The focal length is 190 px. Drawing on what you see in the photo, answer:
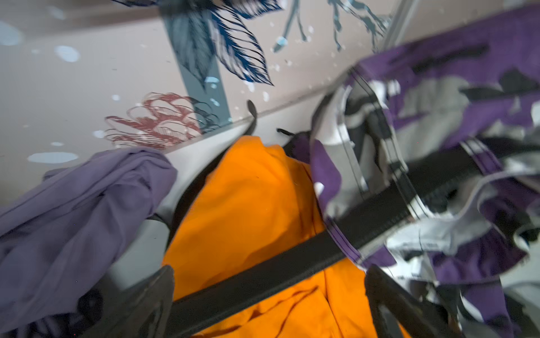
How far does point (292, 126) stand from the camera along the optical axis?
0.501 meters

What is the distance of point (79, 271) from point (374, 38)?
84.8cm

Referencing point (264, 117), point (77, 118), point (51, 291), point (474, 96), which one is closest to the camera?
point (474, 96)

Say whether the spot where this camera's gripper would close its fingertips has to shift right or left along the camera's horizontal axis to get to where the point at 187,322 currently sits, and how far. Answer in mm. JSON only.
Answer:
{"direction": "left", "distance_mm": 77}

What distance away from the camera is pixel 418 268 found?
238 millimetres

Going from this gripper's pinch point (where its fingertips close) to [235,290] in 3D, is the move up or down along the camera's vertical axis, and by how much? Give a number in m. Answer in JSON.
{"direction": "down", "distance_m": 0.066}

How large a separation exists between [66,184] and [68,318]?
0.518 feet

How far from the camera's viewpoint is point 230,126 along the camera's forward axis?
20.79 inches

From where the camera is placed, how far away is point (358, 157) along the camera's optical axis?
0.728 feet

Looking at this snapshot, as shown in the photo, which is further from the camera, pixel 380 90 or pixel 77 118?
pixel 77 118

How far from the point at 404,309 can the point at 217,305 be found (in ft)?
0.561

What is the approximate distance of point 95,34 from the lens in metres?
0.300

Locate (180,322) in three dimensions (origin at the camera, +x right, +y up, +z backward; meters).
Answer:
(-0.084, -0.139, -0.180)

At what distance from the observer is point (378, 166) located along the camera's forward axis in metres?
0.213

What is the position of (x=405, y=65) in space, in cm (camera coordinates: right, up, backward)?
(15.7, 10.8, -21.8)

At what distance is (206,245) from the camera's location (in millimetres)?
233

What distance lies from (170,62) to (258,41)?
0.657 ft

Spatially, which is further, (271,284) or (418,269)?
(418,269)

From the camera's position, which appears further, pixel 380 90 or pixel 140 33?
pixel 140 33

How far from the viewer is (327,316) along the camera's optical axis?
0.242 metres

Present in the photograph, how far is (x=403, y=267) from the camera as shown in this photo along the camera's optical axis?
0.235m

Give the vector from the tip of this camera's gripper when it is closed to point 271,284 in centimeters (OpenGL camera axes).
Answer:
(0.3, -5.9, -9.1)

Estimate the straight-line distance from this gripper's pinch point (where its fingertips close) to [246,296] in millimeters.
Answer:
115

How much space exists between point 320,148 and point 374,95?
8.0 cm

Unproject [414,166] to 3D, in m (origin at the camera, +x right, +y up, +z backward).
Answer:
(0.147, -0.001, -0.191)

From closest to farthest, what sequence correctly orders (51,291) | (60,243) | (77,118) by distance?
1. (51,291)
2. (60,243)
3. (77,118)

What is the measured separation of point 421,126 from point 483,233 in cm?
13.6
